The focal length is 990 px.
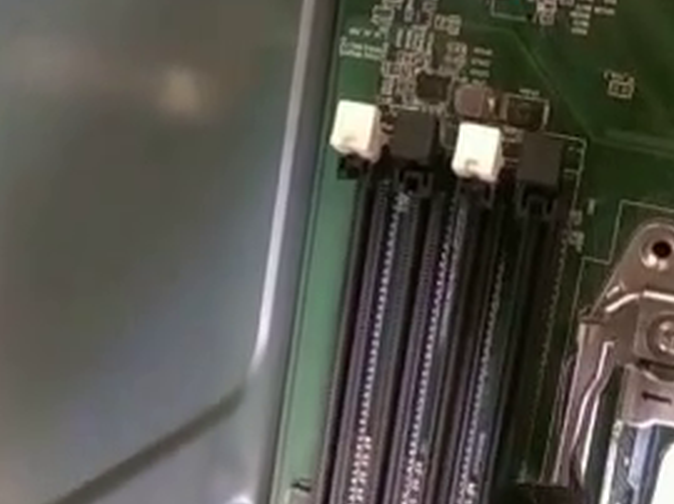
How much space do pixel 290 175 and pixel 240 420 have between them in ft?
0.147

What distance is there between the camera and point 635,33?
153 millimetres

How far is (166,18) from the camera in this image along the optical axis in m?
0.133

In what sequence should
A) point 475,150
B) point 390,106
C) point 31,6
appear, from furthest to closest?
1. point 390,106
2. point 475,150
3. point 31,6

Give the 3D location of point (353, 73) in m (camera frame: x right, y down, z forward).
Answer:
(0.003, -0.031, 0.173)

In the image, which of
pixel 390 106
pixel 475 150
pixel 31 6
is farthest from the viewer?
pixel 390 106

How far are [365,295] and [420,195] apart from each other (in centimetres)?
2.5

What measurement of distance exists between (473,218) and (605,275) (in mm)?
24

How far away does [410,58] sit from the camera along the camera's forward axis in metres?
0.169

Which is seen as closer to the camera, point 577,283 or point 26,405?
point 26,405

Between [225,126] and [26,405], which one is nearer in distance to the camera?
[26,405]

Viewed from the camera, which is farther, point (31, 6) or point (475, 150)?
point (475, 150)

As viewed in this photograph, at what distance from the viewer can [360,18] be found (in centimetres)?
17.1

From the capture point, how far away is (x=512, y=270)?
16.5cm

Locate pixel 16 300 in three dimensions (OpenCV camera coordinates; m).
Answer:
(-0.036, 0.005, 0.118)

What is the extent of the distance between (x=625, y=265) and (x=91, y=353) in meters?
0.084

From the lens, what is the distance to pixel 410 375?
6.90 inches

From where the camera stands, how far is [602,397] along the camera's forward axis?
16.0 centimetres

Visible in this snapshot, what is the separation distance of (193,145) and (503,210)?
2.02 inches

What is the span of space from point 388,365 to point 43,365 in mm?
68

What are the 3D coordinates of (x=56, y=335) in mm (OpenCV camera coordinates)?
(-34, 10, 127)

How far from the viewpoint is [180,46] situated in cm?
13.7

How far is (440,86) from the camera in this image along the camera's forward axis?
16.7 cm
